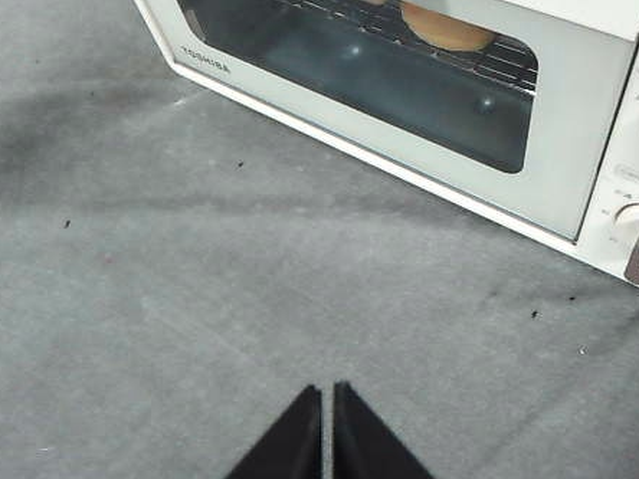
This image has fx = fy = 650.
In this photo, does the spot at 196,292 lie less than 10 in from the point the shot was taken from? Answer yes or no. No
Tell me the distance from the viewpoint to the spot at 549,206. 32.6 cm
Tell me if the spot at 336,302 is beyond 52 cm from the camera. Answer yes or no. No
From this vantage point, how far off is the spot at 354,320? 37.6 cm
